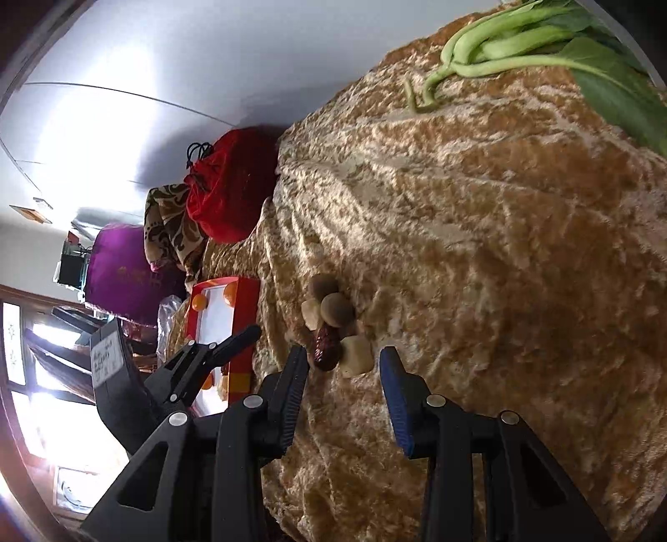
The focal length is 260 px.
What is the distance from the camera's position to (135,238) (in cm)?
52.5

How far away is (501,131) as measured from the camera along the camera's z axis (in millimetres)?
105

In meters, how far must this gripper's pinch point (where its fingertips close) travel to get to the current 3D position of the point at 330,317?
0.058

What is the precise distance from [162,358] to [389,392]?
2.544 ft

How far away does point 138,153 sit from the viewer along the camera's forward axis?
0.352 metres

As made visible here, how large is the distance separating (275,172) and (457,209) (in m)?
0.260

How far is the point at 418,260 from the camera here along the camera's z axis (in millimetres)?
149

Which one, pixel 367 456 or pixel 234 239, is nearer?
pixel 367 456

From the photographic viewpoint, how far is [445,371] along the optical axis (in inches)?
5.00

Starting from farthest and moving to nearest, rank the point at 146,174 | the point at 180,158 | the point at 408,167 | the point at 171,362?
the point at 146,174, the point at 180,158, the point at 171,362, the point at 408,167

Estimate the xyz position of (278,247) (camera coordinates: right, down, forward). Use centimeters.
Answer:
(-6.4, -4.1, 26.0)

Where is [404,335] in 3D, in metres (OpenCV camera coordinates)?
(0.040, 0.031, 0.154)

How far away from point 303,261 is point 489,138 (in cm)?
18.5

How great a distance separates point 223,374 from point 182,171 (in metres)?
0.449

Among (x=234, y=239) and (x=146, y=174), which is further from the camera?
(x=146, y=174)

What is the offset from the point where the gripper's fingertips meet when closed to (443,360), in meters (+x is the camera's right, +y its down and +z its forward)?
(0.056, 0.004, 0.001)

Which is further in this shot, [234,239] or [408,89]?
[234,239]

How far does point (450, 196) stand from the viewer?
128mm

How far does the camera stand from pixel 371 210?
16.5 cm

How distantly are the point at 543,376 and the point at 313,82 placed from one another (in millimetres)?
343

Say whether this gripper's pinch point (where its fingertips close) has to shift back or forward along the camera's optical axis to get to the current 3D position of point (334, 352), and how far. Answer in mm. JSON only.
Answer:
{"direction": "forward", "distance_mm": 47}

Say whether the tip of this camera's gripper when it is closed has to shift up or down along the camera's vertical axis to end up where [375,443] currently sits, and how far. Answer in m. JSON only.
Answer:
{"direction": "down", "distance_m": 0.068}

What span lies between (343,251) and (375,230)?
0.034 metres

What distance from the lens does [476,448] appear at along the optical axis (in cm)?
6.1

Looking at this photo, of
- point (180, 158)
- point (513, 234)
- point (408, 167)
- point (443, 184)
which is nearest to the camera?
point (513, 234)

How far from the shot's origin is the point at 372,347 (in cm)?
17.2

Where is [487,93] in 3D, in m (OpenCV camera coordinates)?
(0.098, -0.128, 0.112)
